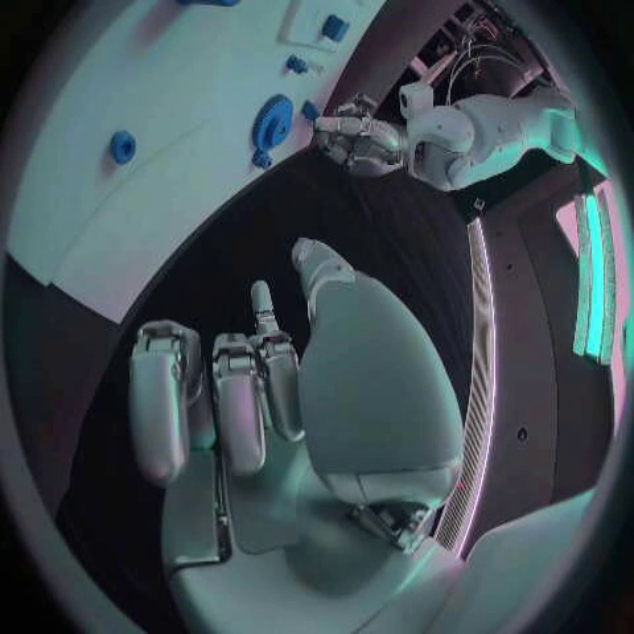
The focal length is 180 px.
Q1. What's farther from the viewpoint: pixel x=188, y=185 or pixel x=276, y=122?
A1. pixel x=276, y=122

Q2. What depth would a depth sensor at the camera report for pixel x=189, y=177? A rough figure will do. Write numbers in words.
A2. twelve centimetres

Q3. Give me the depth of pixel x=272, y=140. A rough figure will do. Write numbers in words.
A3. sixteen centimetres

Q4. Is pixel x=194, y=140 nearer to the camera than pixel x=188, y=186, or the other way round?
A4. pixel x=194, y=140

Q5. what's the real distance pixel x=188, y=185 to pixel x=194, y=140
A rough figure will do. Write numbers in words.
A5. four centimetres

Q6. Estimate how far pixel x=188, y=186 lies from pixel x=276, y=122 in the physical scene. A rough figure will do. Write numbers in words.
A6. eleven centimetres

